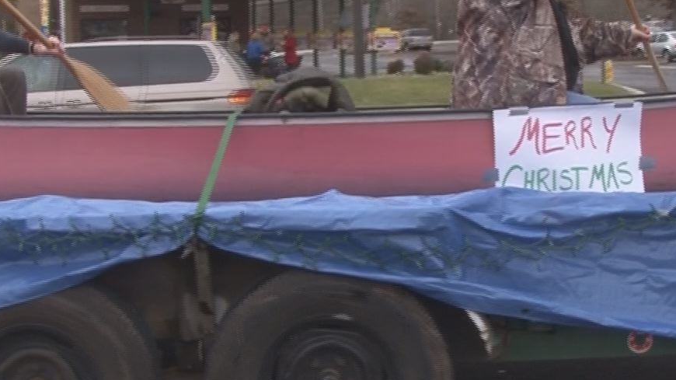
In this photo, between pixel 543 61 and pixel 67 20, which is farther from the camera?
pixel 67 20

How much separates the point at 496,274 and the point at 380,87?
674 inches

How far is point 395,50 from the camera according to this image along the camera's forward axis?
136 ft

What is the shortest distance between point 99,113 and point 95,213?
51 centimetres

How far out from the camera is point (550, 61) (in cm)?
472

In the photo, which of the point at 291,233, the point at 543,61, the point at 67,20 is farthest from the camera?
the point at 67,20

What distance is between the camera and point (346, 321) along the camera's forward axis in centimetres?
385

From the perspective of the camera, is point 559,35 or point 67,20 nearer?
point 559,35

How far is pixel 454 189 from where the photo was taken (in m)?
4.22

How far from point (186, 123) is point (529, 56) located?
1.57 meters

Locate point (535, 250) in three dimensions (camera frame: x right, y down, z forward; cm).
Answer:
(70, 21, 385)

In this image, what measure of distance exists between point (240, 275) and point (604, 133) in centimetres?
150

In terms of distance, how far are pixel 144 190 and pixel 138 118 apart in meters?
0.29

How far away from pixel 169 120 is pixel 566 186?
154cm

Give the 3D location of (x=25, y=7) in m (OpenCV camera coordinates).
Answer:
(-4.86, -2.84, 16.86)

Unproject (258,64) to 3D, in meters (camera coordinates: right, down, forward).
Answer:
(-1.83, -2.87, 24.92)

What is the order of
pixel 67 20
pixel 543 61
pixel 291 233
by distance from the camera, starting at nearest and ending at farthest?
pixel 291 233
pixel 543 61
pixel 67 20

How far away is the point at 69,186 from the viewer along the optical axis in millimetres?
4172

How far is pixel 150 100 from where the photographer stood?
10619 mm

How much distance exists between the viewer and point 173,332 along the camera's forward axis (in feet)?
13.4

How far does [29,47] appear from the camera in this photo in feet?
16.9

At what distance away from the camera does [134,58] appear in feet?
36.0

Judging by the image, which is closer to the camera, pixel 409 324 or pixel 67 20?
pixel 409 324
